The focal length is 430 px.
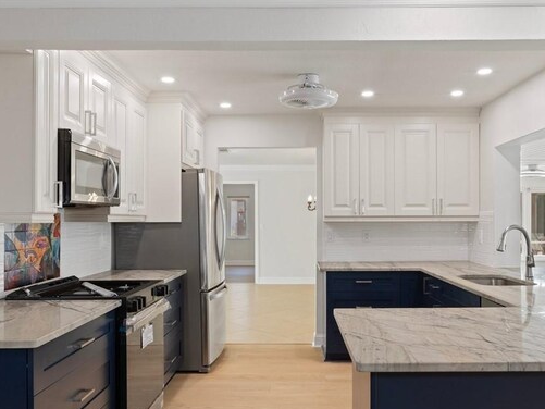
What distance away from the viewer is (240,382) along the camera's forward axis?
346 cm

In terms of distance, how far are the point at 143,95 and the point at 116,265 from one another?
4.86 ft

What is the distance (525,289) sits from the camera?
256cm

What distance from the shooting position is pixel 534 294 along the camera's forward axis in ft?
7.89

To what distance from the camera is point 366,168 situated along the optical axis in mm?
4191

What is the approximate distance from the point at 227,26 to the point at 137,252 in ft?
7.87

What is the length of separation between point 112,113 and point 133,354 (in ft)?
5.23

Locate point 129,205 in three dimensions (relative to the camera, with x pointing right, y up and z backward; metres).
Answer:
(-1.08, 0.00, -3.32)

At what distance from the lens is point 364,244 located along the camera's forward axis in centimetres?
444

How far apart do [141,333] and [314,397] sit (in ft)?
4.55

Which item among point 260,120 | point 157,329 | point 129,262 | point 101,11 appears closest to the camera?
point 101,11

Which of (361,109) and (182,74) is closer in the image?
(182,74)

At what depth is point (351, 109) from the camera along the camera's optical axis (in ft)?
13.8

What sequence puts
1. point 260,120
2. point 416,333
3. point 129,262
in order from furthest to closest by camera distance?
point 260,120 > point 129,262 > point 416,333

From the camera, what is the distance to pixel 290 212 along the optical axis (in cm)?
888

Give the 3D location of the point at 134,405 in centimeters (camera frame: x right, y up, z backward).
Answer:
(-79, -115, -249)

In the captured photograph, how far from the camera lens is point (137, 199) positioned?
3.46 meters

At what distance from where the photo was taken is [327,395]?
3.18m

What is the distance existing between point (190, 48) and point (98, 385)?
172cm

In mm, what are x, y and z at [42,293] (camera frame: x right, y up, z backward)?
(-1310, -508, -2521)

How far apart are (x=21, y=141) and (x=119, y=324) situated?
1.06 metres

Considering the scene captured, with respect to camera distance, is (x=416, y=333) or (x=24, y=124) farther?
(x=24, y=124)

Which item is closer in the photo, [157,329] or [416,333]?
[416,333]
